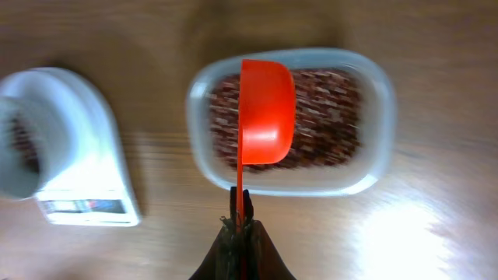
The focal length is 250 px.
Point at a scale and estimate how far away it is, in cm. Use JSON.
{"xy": [83, 195], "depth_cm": 34.8}
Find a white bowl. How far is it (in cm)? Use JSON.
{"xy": [338, 181], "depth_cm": 21.5}
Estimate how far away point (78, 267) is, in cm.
42.6
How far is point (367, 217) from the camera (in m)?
0.287
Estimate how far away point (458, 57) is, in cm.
22.6
